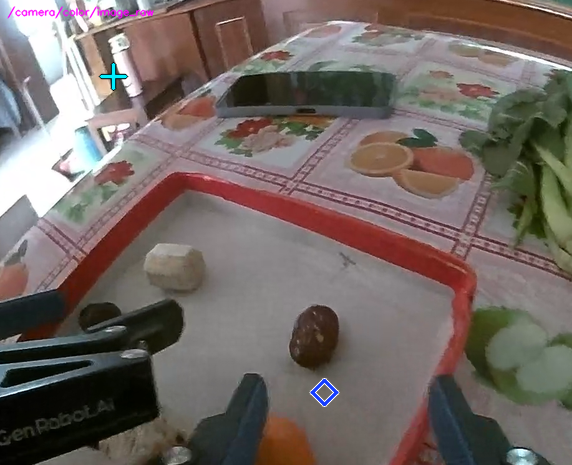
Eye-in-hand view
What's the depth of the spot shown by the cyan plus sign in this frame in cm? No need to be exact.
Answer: I'd say 170 cm.
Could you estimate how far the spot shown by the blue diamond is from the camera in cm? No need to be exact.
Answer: Estimated at 15 cm.
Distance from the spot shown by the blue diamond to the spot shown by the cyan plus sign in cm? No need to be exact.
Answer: Around 199 cm, point to point.
